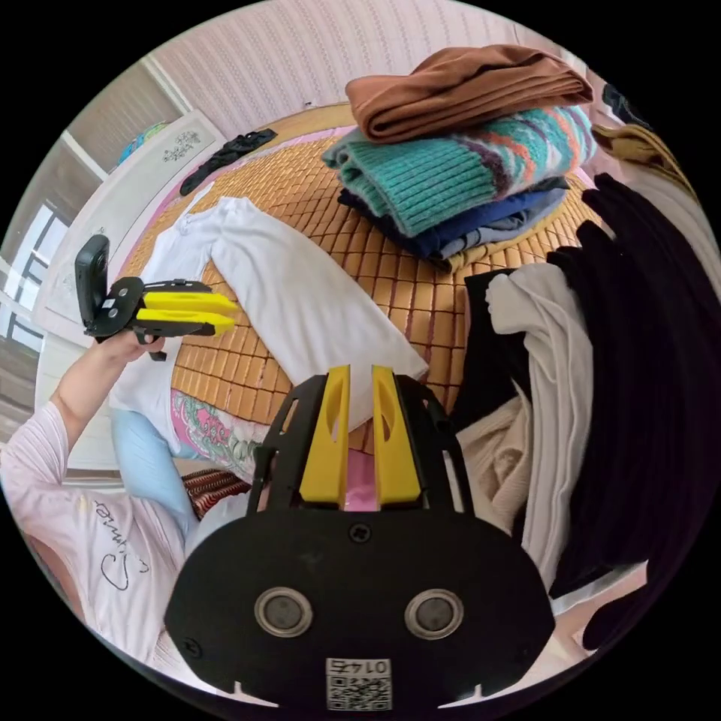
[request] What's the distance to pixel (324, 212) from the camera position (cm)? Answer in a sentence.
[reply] Pixel (324, 212) lies at roughly 33.8cm from the camera.
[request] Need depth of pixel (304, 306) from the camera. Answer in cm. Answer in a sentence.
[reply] The range from the camera to pixel (304, 306) is 28.4cm.
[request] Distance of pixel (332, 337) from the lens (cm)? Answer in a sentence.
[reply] Looking through the camera, pixel (332, 337) is about 26.4cm away.
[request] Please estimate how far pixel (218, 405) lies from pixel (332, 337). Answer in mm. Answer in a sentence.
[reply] The direct distance between pixel (218, 405) and pixel (332, 337) works out to 211mm.
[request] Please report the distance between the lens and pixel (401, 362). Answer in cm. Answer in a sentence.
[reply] Along the camera's viewing axis, pixel (401, 362) is 23.9cm out.
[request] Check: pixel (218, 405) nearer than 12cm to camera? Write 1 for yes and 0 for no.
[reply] 0
